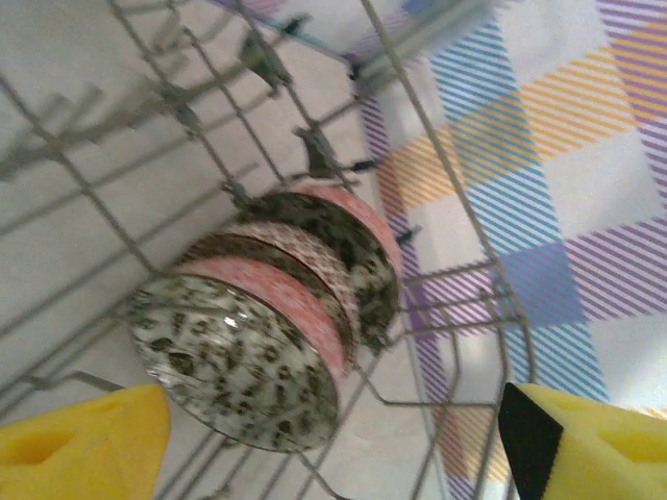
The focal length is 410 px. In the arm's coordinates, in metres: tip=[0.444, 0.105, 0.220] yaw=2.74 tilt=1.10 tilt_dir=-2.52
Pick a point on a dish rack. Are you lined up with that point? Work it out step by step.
Dish rack: pixel (156, 98)
Going straight down, the gripper lands at: (86, 418)
Gap right in the picture: about -0.002 m
Gap up in the picture: about 0.201 m
Picture right, in the arm's axes = (cos(yaw), sin(yaw)) = (cos(2.74), sin(2.74)) = (-0.920, 0.391)
Picture up, in the arm's axes = (-sin(yaw), cos(yaw)) = (-0.391, -0.920)
Move = gap right * picture right + gap up * picture up = -0.002 * (-0.920, 0.391) + 0.201 * (-0.391, -0.920) = (-0.077, -0.186) m
Goal = tip + move = (0.444, 0.105) + (-0.077, -0.186) = (0.367, -0.081) m
Distance to move = sqrt((-0.077)^2 + (-0.186)^2) = 0.201 m
Lined up (within 0.02 m)? 0.201 >= 0.02, so no
